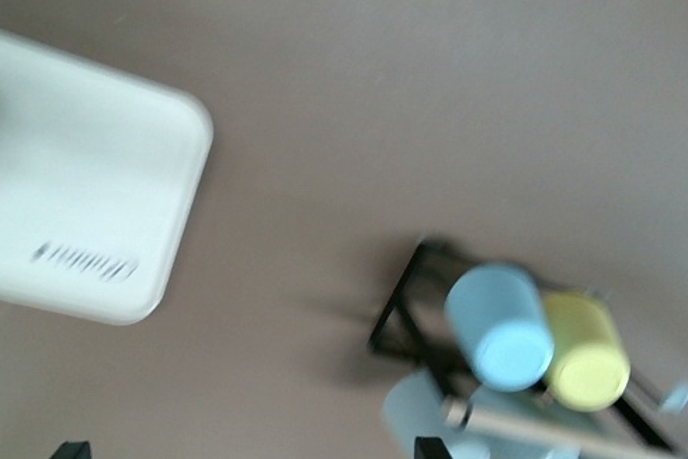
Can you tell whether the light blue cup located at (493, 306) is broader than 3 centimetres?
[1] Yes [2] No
[1]
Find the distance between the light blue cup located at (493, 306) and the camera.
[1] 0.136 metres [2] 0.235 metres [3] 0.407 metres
[3]
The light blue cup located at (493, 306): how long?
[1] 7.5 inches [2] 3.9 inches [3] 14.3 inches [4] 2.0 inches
[2]
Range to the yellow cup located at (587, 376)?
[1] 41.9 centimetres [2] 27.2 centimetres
[1]
